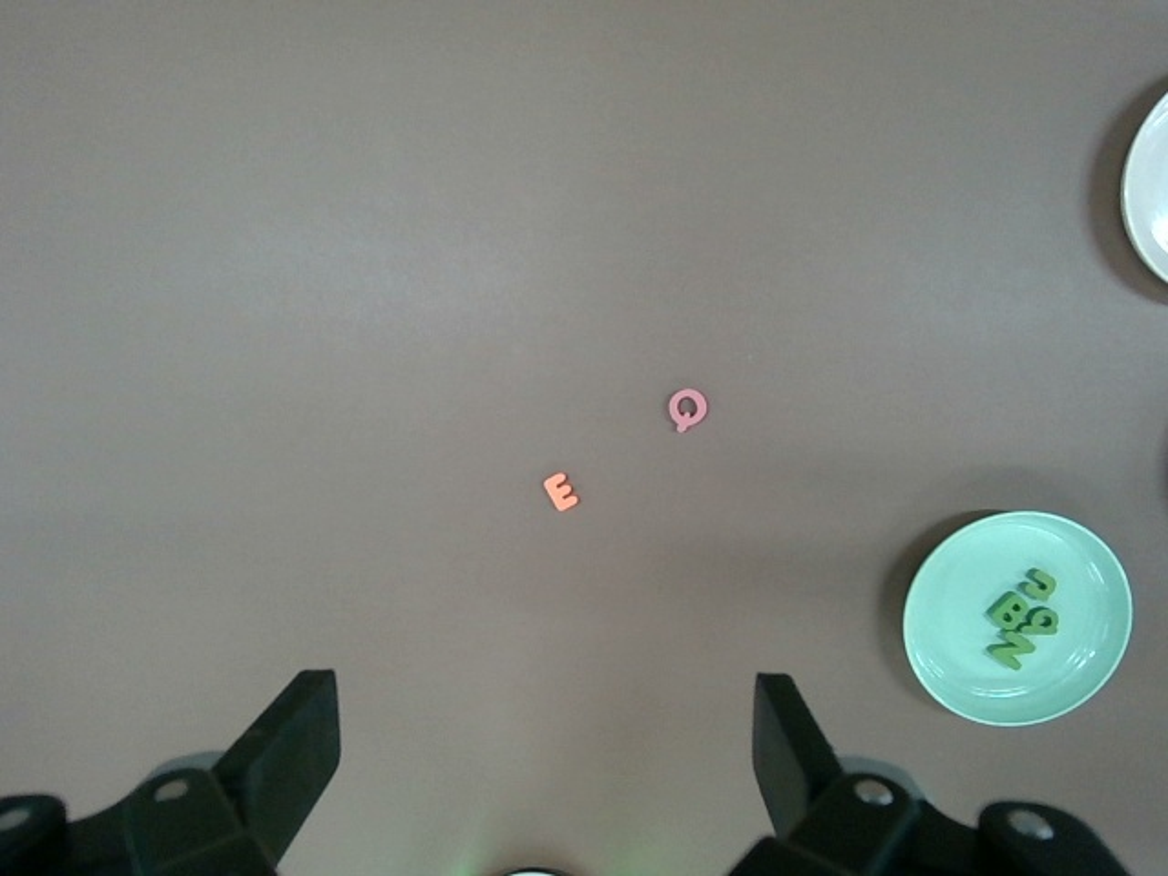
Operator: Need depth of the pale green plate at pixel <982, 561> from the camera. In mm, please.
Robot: 637mm.
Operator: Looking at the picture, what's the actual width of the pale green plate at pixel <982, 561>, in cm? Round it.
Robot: 20cm.
